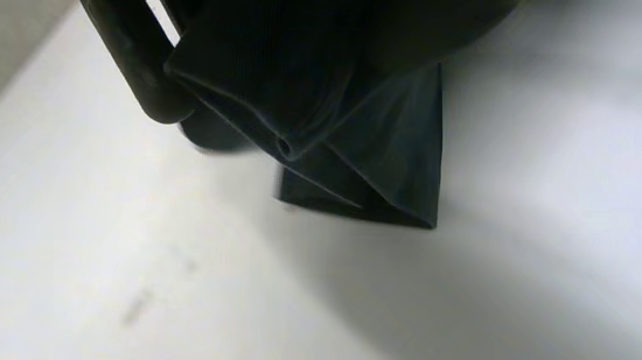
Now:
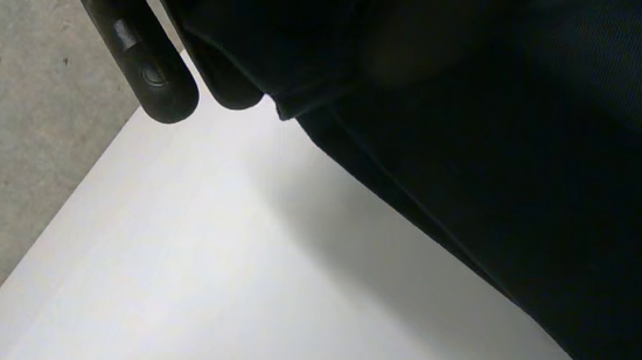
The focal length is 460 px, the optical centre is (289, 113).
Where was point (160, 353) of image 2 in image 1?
[64, 172]
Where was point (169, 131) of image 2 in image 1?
[64, 62]
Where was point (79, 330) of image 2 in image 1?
[6, 184]
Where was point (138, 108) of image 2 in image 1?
[37, 50]
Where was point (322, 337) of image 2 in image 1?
[145, 135]
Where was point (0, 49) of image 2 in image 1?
out of view
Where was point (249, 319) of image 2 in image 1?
[113, 141]
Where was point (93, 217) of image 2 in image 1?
[6, 125]
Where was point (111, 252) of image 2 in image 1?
[25, 140]
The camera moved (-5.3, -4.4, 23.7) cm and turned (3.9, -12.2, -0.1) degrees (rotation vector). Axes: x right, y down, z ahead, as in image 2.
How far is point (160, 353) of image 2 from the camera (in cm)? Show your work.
Same point in image 1: (64, 172)
Lens distortion: small
Without the rotation = (64, 172) rotated by (-3.9, 12.2, 0.1) degrees = (174, 198)
Shift in y = 198 - 353 = -155 px
Pixels from centre = 198 - 113 = 85 px
Depth = (focal length × move down - pixels from centre × move ahead) / shift = (460 × (-4.4) - 85 × 23.7) / (-155) = (-2024 - 2014.5) / (-155) = -4038.5 / (-155) = 26.1 cm
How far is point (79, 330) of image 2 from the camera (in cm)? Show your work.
Same point in image 1: (6, 184)
Lens distortion: small
Without the rotation = (6, 184) rotated by (-3.9, 12.2, 0.1) degrees = (124, 208)
Shift in y = 208 - 330 = -122 px
Pixels from centre = 208 - 113 = 95 px
Depth = (focal length × move down - pixels from centre × move ahead) / shift = (460 × (-4.4) - 95 × 23.7) / (-122) = (-2024 - 2251.5) / (-122) = -4275.5 / (-122) = 35.0 cm
